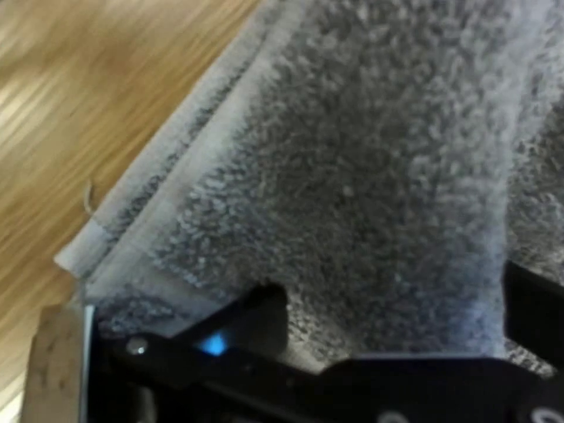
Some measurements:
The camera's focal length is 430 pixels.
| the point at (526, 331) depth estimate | 13.0 centimetres |
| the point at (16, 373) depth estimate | 13.7 centimetres |
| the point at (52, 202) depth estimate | 12.5 centimetres |
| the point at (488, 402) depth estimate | 8.1 centimetres |
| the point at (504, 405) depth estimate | 7.9 centimetres |
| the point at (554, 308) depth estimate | 11.9 centimetres |
